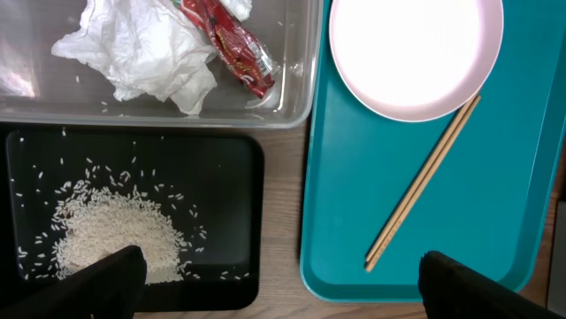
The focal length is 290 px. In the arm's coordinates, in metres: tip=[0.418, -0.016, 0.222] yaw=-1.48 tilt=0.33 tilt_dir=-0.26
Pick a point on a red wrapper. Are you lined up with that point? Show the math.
Red wrapper: at (242, 52)
Spot straight below the gripper: (259, 162)
Offset right in the image ≈ -0.016 m
Offset up in the image ≈ 0.107 m
Image right, in the arm's axes = (cos(yaw), sin(yaw)) = (cos(-1.48), sin(-1.48)) = (0.091, -0.996)
Image up, in the arm's axes = (-sin(yaw), cos(yaw)) = (0.996, 0.091)
Move = offset right × image right + offset up × image up = -0.016 × (0.091, -0.996) + 0.107 × (0.996, 0.091) = (0.105, 0.026) m
New position = tip + move = (0.418, -0.016) + (0.105, 0.026) = (0.523, 0.010) m
Length of the move = √(0.105² + 0.026²) = 0.108 m
Lined up (within 0.02 m)? 0.108 ≥ 0.02, so no
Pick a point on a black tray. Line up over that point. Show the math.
Black tray: at (210, 165)
Spot straight below the gripper: (259, 162)
Offset right in the image ≈ -0.052 m
Offset up in the image ≈ -0.003 m
Image right, in the arm's axes = (cos(yaw), sin(yaw)) = (cos(-1.48), sin(-1.48)) = (0.091, -0.996)
Image up, in the arm's axes = (-sin(yaw), cos(yaw)) = (0.996, 0.091)
Move = offset right × image right + offset up × image up = -0.052 × (0.091, -0.996) + (-0.003) × (0.996, 0.091) = (-0.008, 0.052) m
New position = tip + move = (0.418, -0.016) + (-0.008, 0.052) = (0.410, 0.036) m
Length of the move = √((-0.008)² + 0.052²) = 0.053 m
Lined up already (within 0.02 m)? 0.053 ≥ 0.02, so no
